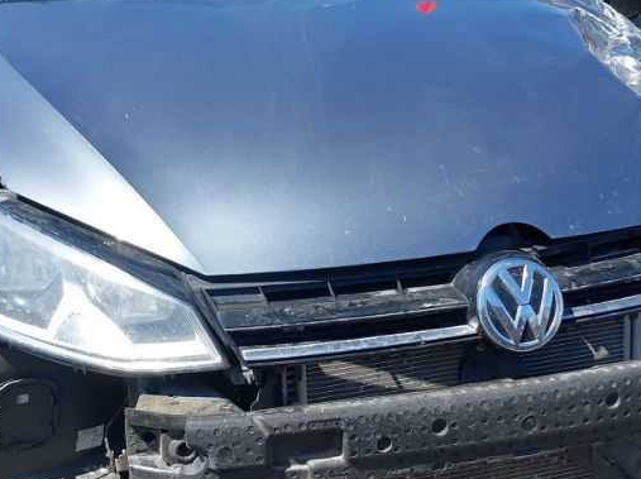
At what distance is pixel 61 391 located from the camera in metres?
2.18

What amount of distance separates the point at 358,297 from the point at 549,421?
42cm

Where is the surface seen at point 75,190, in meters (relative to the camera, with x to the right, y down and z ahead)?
(-0.49, -0.10, 2.11)

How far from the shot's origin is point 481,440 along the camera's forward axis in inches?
77.4

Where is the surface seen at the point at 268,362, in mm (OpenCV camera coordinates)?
(-95, 224, 1955)

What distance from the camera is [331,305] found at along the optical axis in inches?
79.3

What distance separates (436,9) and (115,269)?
129 centimetres

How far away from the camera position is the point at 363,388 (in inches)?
82.5

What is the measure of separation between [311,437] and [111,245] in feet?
1.76

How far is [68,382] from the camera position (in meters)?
2.17

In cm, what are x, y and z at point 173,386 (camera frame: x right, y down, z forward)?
(-28, 28, 201)

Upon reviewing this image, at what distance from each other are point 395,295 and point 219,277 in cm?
34

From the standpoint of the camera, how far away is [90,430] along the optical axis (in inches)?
87.9

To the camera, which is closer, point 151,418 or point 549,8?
point 151,418

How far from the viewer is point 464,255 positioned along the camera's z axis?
2.12 metres

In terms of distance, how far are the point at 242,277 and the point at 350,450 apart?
382 mm

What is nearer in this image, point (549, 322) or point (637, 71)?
point (549, 322)

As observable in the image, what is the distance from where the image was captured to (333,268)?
2051 mm

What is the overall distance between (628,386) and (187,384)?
2.74 feet

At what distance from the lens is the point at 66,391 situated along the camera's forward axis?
218cm

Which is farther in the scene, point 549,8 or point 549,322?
point 549,8
